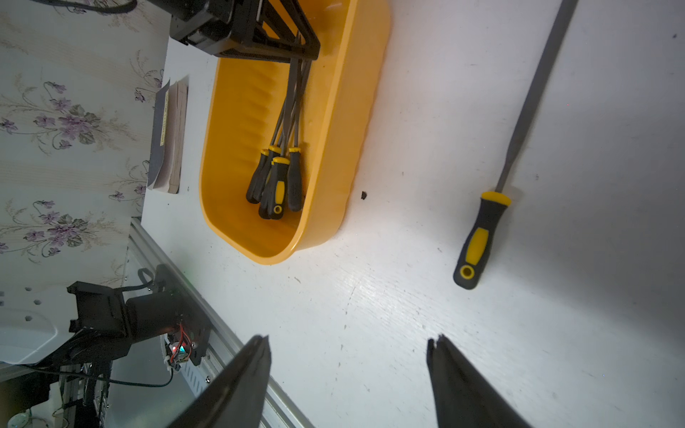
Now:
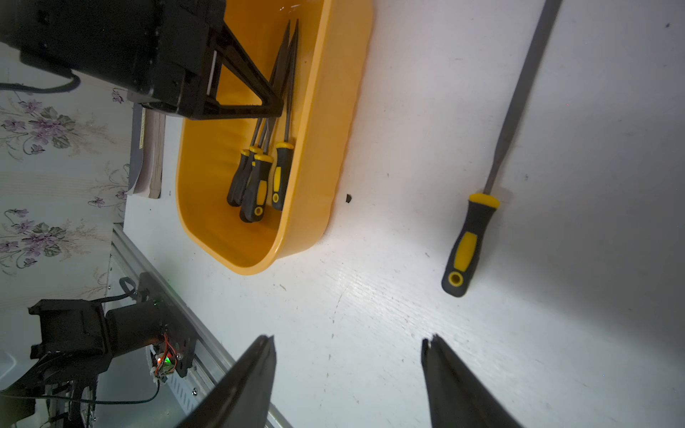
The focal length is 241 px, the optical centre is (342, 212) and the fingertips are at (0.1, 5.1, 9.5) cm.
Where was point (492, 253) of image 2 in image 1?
[503, 248]
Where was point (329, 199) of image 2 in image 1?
[344, 196]
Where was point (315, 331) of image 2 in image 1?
[328, 322]
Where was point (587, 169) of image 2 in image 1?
[595, 170]
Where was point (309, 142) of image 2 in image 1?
[330, 141]
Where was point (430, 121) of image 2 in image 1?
[445, 122]
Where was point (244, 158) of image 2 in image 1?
[263, 157]
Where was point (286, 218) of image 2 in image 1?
[306, 213]
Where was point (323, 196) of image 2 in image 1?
[339, 193]
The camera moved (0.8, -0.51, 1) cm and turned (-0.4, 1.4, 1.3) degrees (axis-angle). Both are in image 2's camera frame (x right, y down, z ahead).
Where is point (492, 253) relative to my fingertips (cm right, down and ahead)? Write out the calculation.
Same point in image 1: (503, 248)
Lens distortion: small
Without the rotation = (503, 248) rotated by (0.4, -1.4, -1.3) degrees = (495, 242)
Shift in y = 242 - 253 = -11 px
Pixels from centre = 242 - 212 = 30 px
Depth = (focal length · move down - pixels from centre · move ahead) / shift = (241 · (-0.51) - 30 · 1) / (-11) = (-122.91 - 30) / (-11) = -152.91 / (-11) = 13.9 cm
Right of the camera ≈ 8.7 cm
Down from the camera ≈ 2.2 cm
From the fingertips = (right, down, depth) - fingertips = (8.7, 2.2, 13.9) - (0.1, 5.1, 9.5) = (8.6, -2.9, 4.4) cm
Would the fingertips close on that exact spot? no
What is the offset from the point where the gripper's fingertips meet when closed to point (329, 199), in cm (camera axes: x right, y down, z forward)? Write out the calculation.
Same point in image 1: (344, 196)
Lens distortion: small
Without the rotation = (344, 196) rotated by (0.4, -1.4, -1.3) degrees = (338, 194)
Shift in x = 338 - 329 = 9 px, too small to triangulate
Estimated depth ≈ 19.7 cm
Right of the camera = (x - centre x) · depth / focal length = (329 - 342) · 19.7 / 241 = -1.1 cm
Down from the camera = (y - centre y) · depth / focal length = (199 - 212) · 19.7 / 241 = -1.1 cm
From the fingertips = (right, down, depth) - fingertips = (-1.1, -1.1, 19.7) - (0.1, 5.1, 9.5) = (-1.2, -6.2, 10.2) cm
Would the fingertips close on that exact spot? no
